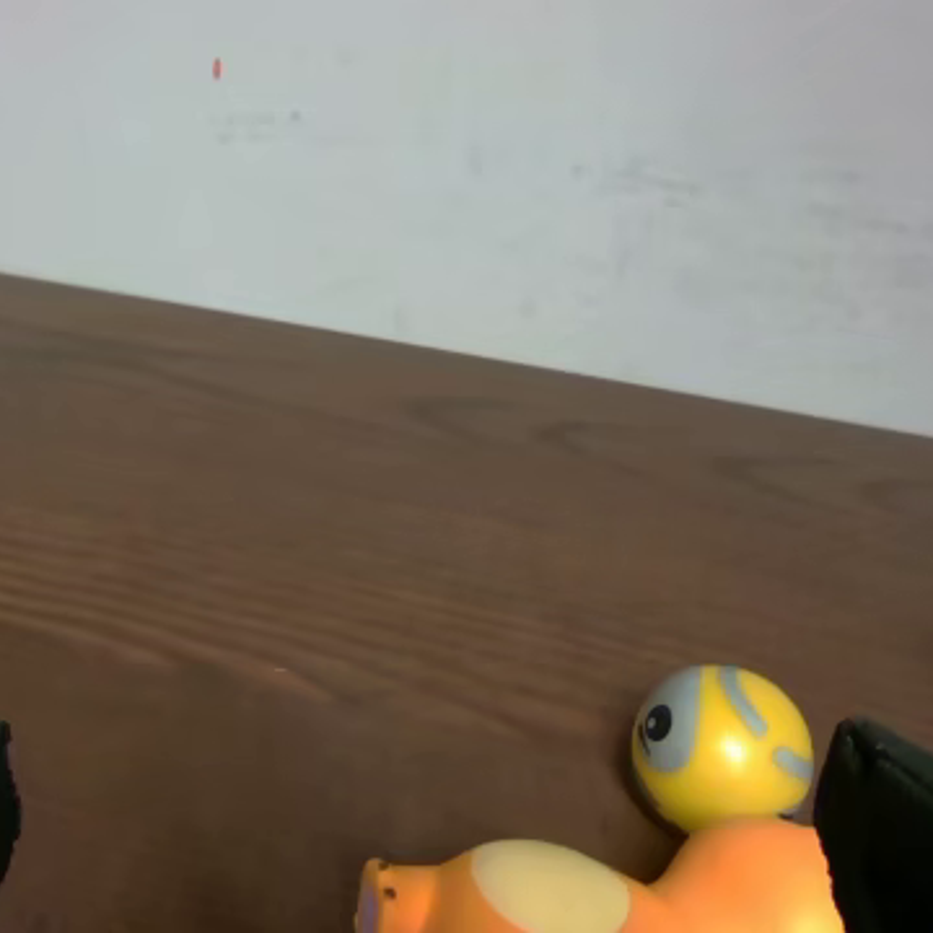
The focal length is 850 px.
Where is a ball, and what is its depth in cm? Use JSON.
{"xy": [719, 737], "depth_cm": 26.4}
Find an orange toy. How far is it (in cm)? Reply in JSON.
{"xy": [747, 882], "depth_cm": 21.3}
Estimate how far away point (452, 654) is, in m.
0.354
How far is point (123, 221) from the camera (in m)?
0.608
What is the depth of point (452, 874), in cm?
20.8
